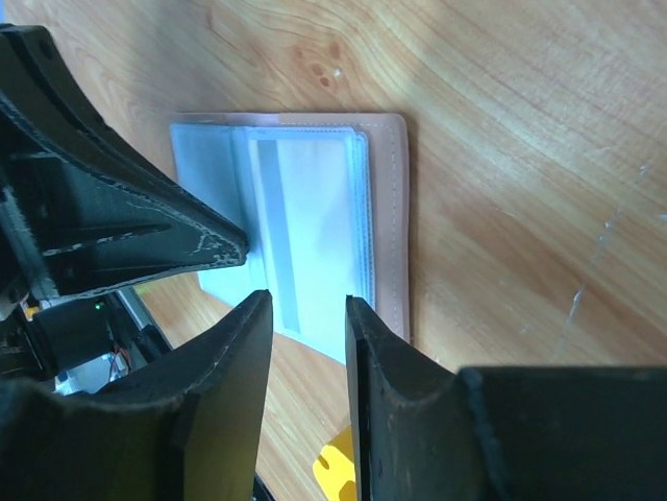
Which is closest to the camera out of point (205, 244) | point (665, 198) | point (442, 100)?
point (665, 198)

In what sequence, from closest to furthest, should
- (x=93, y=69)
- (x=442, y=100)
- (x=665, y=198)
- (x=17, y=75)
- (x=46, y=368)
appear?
(x=665, y=198)
(x=442, y=100)
(x=17, y=75)
(x=93, y=69)
(x=46, y=368)

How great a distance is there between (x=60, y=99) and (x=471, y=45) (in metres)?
0.15

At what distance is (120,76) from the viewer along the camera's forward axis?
277 millimetres

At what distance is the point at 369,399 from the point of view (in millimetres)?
81

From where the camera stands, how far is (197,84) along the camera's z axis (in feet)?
0.71

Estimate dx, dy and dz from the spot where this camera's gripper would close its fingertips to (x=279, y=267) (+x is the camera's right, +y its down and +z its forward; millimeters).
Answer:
(-15, -10, 47)

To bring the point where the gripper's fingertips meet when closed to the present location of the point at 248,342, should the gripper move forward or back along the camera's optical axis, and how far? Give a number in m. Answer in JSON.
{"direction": "back", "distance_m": 0.041}

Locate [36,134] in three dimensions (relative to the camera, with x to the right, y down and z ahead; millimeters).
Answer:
(-102, -40, 150)

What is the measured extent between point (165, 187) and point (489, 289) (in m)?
0.13

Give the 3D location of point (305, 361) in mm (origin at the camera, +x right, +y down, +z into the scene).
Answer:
(-14, 55, 223)

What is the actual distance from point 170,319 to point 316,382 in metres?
0.17

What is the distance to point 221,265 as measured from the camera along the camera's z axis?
0.20m

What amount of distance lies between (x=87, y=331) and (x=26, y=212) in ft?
0.93

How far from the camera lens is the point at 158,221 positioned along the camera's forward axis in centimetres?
18.5

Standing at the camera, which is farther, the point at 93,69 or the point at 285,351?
the point at 93,69

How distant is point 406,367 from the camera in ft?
0.28

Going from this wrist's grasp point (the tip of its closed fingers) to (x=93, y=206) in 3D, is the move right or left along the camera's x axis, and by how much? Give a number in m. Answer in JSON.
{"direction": "left", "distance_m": 0.088}

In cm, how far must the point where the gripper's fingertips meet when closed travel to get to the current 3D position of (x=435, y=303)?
4.4

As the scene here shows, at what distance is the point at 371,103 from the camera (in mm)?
147

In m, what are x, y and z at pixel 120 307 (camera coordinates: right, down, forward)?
(-0.199, 0.053, 0.412)

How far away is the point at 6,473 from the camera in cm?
3.2

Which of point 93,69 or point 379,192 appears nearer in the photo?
point 379,192

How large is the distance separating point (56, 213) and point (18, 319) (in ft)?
0.87

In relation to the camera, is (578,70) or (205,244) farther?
(205,244)

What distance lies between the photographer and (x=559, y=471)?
0.03 m

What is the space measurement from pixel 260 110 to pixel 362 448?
0.472ft
